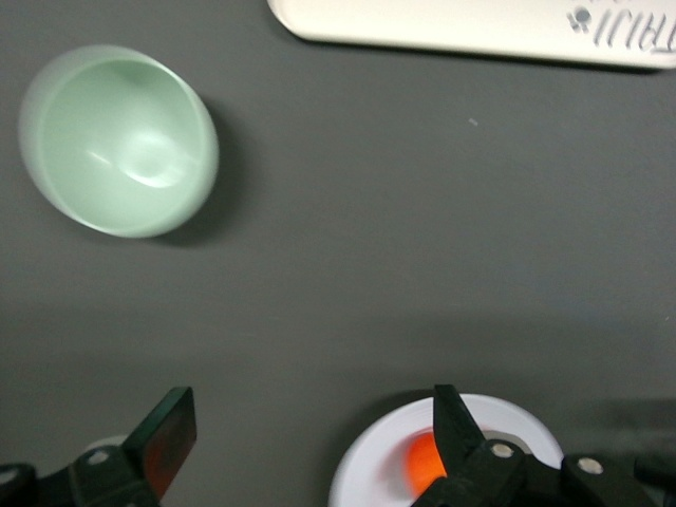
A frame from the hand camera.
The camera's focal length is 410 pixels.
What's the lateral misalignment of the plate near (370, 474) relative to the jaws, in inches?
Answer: right: 1.5
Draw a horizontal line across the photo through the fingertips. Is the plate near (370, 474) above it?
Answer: no
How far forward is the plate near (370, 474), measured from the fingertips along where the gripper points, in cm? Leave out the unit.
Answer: 21.0
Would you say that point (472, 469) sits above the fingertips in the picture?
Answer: no
